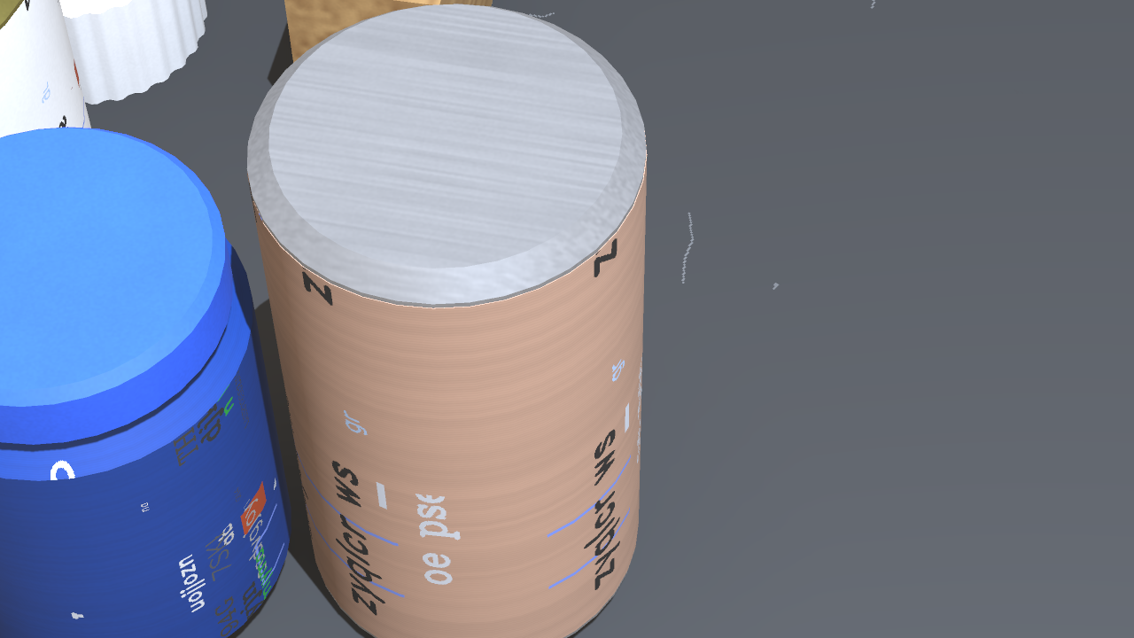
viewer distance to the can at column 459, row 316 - 15.2 inches
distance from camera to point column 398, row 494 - 16.9 inches
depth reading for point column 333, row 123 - 15.8 inches
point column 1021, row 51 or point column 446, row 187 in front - point column 446, row 187
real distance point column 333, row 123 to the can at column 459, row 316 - 1.6 inches
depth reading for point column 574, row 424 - 16.6 inches
